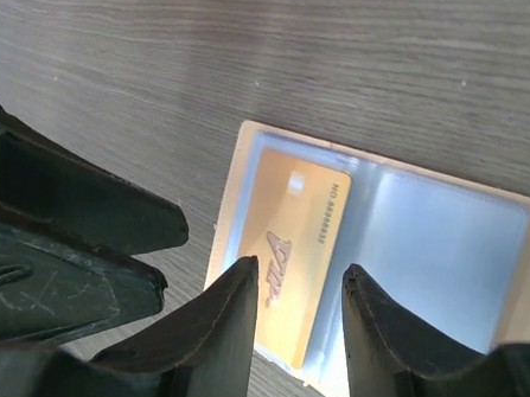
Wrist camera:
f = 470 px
Which is the more distant of the limp tan folding card holder near (x=479, y=257) and the yellow card?
Answer: the yellow card
Measure how far the limp tan folding card holder near (x=479, y=257) and the yellow card near (x=298, y=200) are from each other.
Answer: 8.1 centimetres
what length is the yellow card
Answer: 8.7 centimetres
